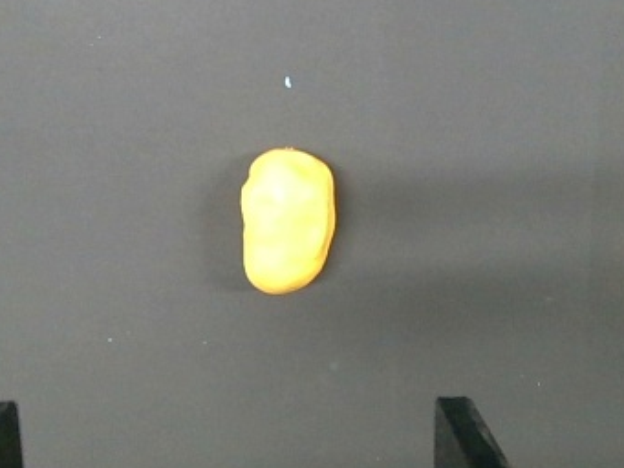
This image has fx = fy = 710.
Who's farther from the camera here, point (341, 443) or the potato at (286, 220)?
point (341, 443)
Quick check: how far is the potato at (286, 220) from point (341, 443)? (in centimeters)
19.9
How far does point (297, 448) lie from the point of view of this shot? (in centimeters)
53.3
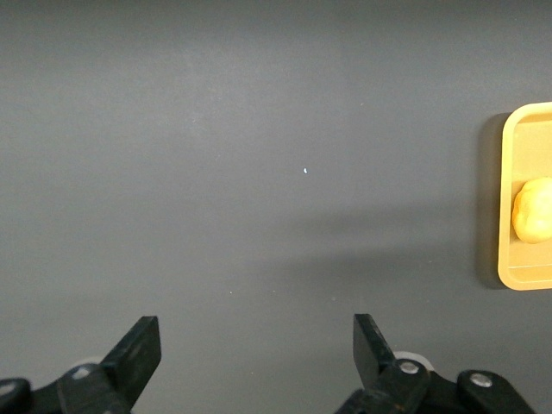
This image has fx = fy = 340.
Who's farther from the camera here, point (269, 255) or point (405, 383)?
point (269, 255)
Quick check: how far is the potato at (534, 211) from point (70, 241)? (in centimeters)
66.6
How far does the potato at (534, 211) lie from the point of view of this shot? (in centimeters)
44.1
